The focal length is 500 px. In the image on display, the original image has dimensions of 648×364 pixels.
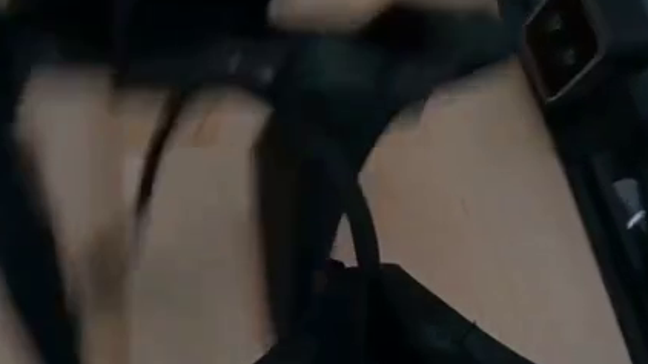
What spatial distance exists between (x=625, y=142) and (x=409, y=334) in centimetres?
19.0

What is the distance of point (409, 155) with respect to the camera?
0.23 metres

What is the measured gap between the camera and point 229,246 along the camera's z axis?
0.21m

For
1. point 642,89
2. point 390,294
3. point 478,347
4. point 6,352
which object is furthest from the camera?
point 642,89

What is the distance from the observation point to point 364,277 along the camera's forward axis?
0.321 ft

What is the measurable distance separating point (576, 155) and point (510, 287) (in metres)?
0.07

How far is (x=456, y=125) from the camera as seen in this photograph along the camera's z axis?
0.796ft

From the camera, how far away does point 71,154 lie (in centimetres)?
22.9

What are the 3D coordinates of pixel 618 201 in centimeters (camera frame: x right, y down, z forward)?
(13.5, 0.9, 22.5)

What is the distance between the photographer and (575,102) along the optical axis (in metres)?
0.23

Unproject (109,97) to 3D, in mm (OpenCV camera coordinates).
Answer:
(-103, -40, 242)

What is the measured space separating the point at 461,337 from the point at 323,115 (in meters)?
0.07

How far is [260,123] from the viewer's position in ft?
0.77

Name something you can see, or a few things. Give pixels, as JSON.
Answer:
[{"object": "thin black cord", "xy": [366, 232]}]

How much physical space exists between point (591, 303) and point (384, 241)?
0.304ft

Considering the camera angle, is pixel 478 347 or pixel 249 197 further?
pixel 249 197

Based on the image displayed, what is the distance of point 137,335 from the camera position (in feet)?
0.64

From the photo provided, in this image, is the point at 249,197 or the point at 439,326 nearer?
the point at 439,326
